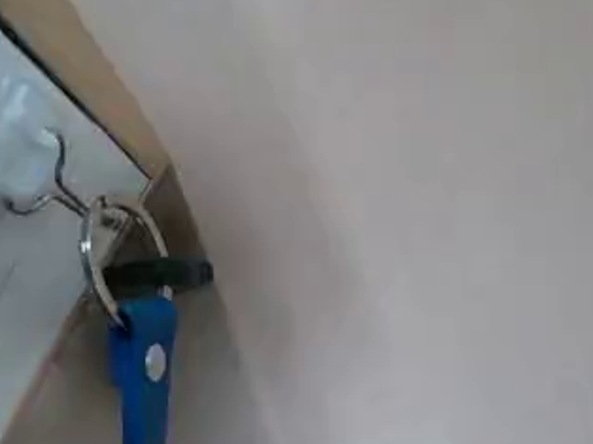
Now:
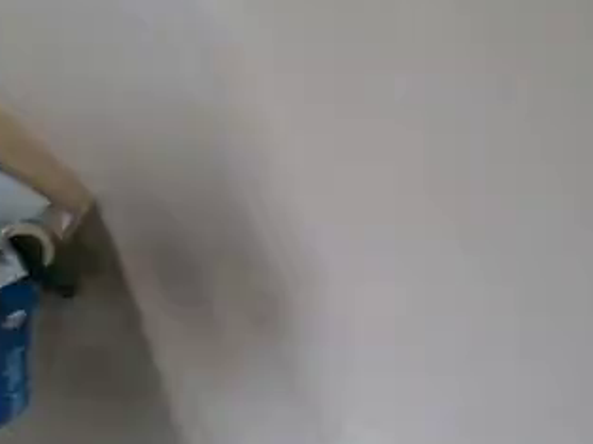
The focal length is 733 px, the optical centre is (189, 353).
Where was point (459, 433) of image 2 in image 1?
[563, 415]
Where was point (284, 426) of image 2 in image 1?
[371, 405]
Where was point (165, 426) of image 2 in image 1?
[243, 405]
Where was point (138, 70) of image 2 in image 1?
[217, 24]
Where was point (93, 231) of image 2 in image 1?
[168, 197]
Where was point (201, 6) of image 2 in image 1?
out of view
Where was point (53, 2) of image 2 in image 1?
out of view
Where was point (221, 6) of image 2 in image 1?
out of view
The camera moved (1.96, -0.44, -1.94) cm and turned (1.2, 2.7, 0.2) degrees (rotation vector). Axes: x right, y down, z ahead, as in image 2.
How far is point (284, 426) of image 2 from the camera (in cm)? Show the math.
In image 1: (371, 405)
Lens distortion: small
With the camera's turn undone = (371, 405) rotated by (-1.2, -2.7, -0.2) degrees = (335, 419)
Parallax in x = 335 - 284 = 51 px
Pixels from centre = 335 - 189 = 146 px
Depth = (focal length * move right - pixels from centre * move ahead) / parallax = (733 * 1.96 - 146 * (-1.94)) / 51 = (1436.68 - (-283.24)) / 51 = 1719.92 / 51 = 33.7 cm
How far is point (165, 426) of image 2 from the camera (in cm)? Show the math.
In image 1: (243, 405)
Lens distortion: small
With the camera's turn undone = (243, 405) rotated by (-1.2, -2.7, -0.2) degrees = (209, 420)
Parallax in x = 209 - 165 = 44 px
Pixels from centre = 209 - 189 = 20 px
Depth = (focal length * move right - pixels from centre * move ahead) / parallax = (733 * 1.96 - 20 * (-1.94)) / 44 = (1436.68 - (-38.8)) / 44 = 1475.48 / 44 = 33.5 cm
